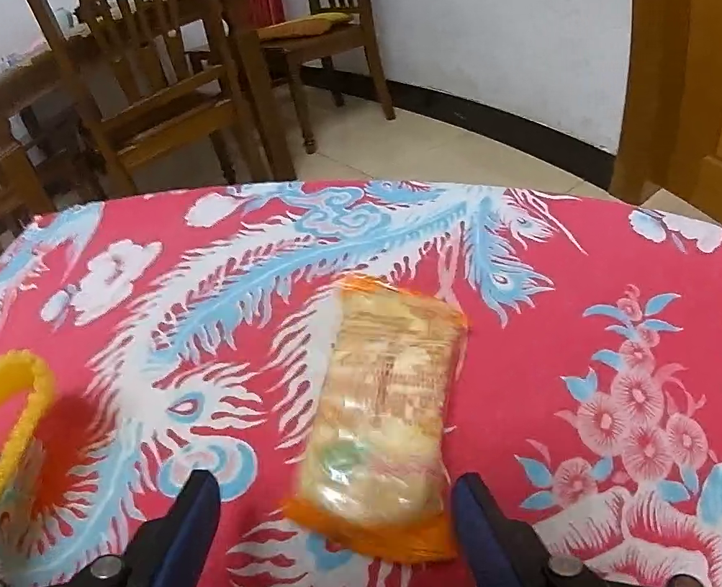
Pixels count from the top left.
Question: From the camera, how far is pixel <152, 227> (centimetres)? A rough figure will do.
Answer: 27cm

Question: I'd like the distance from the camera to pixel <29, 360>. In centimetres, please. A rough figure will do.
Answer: 12cm

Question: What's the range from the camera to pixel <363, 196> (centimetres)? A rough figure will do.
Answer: 26cm

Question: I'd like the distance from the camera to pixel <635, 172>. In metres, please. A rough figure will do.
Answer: 1.08m

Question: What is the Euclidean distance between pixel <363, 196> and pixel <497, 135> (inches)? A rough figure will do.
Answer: 55in

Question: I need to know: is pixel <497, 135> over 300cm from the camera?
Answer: No

